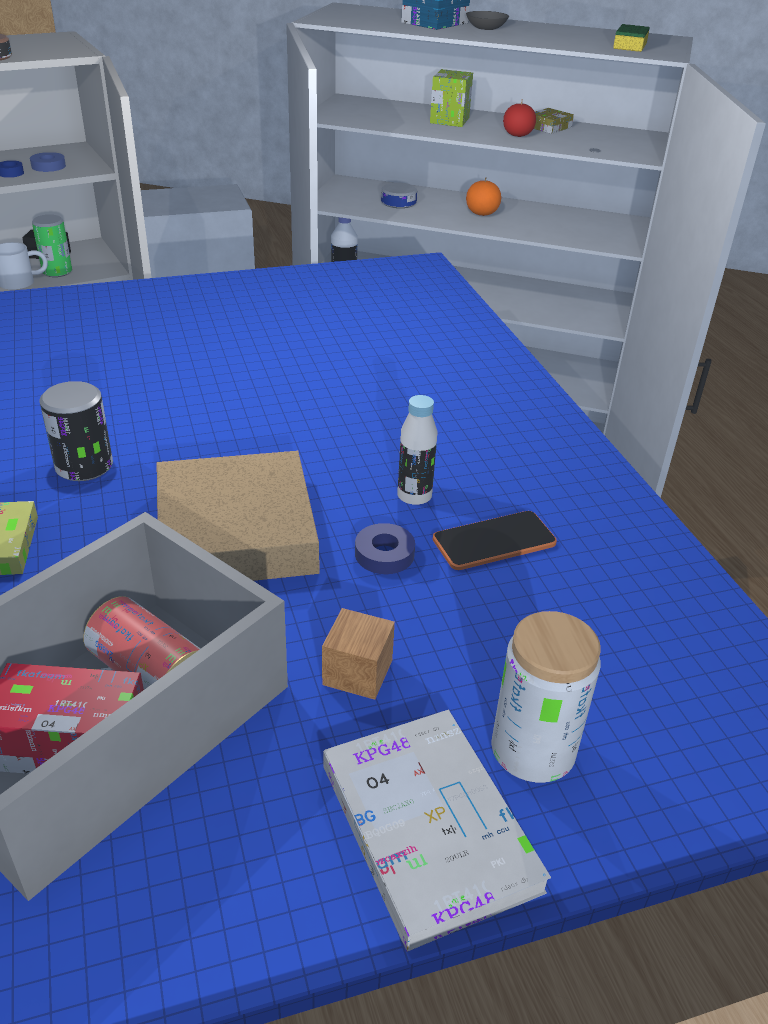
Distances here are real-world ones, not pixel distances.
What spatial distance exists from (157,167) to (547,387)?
9.830ft

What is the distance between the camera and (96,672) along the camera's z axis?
84.4 centimetres

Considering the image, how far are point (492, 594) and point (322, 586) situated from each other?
0.194 meters

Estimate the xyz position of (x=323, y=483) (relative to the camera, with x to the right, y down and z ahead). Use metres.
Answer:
(-0.079, -0.037, 1.201)

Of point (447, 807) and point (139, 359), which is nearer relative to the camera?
point (447, 807)

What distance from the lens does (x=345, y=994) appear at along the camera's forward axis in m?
0.711

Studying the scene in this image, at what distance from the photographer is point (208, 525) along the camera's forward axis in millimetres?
1048

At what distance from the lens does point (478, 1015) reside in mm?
1291

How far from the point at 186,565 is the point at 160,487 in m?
0.212

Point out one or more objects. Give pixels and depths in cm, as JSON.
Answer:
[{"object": "phone", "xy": [493, 540], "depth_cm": 110.9}, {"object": "bottle", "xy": [417, 452], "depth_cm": 112.3}]

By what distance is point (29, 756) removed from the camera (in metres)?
0.814

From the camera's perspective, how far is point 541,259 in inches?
90.56

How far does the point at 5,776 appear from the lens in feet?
2.716

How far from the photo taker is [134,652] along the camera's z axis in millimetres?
872

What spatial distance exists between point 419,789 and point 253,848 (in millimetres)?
151

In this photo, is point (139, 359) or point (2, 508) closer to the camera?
point (2, 508)

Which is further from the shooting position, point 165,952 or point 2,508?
point 2,508

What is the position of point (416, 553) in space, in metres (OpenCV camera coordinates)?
(0.039, 0.050, 1.097)
